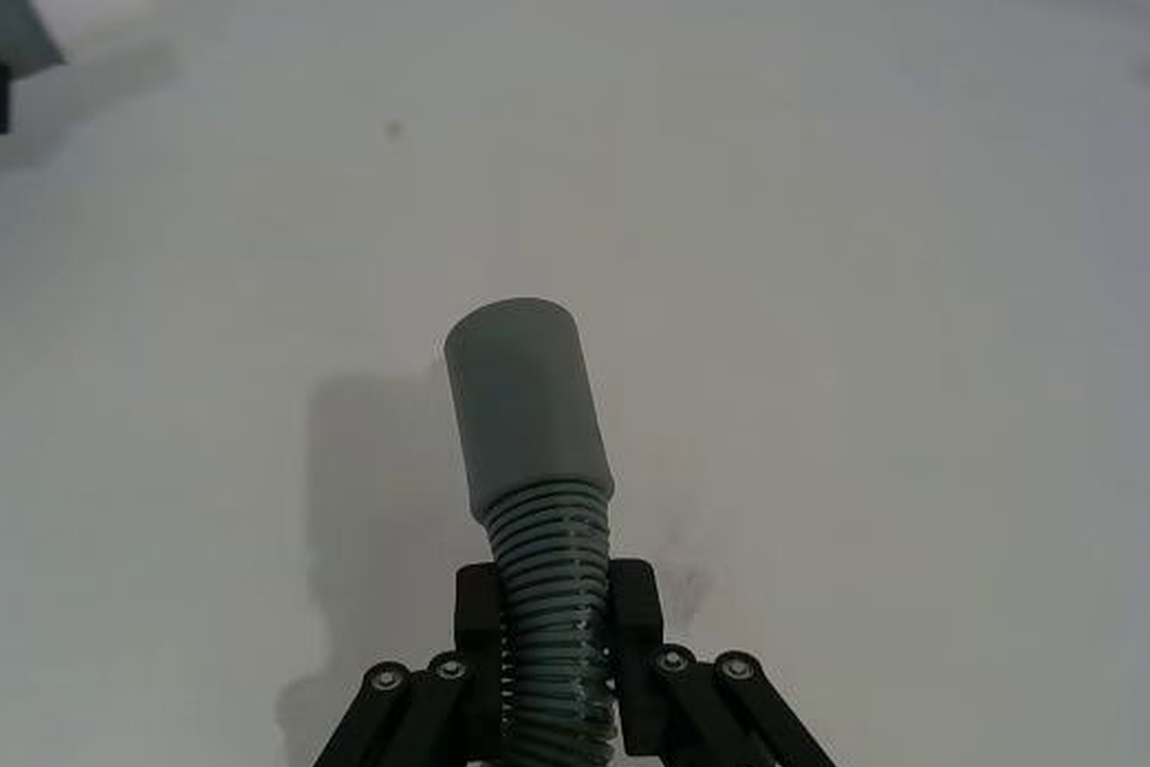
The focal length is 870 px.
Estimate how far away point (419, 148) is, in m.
0.208
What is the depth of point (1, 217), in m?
0.207
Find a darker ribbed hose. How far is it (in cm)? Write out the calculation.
Pixel: (556, 585)
Edges: (490, 543), (608, 528)
Size in pixels = sqrt((608 - 490)**2 + (543 - 528)**2) = 119 px
Real size ~ 2.2 cm
Depth = focal length * real size / size in pixels = 870 * 2.2 / 119 = 16.1 cm
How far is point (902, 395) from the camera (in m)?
0.186
